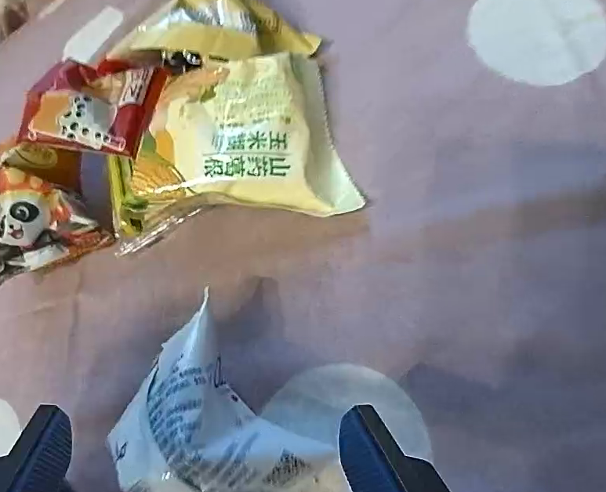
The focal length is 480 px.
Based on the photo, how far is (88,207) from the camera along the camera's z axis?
0.239 m

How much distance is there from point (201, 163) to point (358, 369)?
0.095 m

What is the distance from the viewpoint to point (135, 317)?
0.207 metres

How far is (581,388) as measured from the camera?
0.396ft

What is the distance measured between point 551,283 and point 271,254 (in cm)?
10.5

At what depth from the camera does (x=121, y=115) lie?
0.739ft

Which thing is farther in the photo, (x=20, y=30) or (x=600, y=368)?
(x=20, y=30)

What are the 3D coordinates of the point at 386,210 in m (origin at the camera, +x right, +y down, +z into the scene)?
(0.031, -0.013, 0.175)

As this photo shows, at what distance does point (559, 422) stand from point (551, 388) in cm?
1.0

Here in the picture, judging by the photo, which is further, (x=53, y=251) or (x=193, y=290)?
(x=53, y=251)

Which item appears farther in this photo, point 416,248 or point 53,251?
point 53,251

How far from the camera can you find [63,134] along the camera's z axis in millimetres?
216

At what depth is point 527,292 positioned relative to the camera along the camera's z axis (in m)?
0.140

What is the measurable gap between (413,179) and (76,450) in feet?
0.606

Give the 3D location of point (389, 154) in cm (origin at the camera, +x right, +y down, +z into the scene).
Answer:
(3.4, -3.5, 18.4)

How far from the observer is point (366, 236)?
0.572 ft

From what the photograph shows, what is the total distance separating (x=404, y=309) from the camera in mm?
157
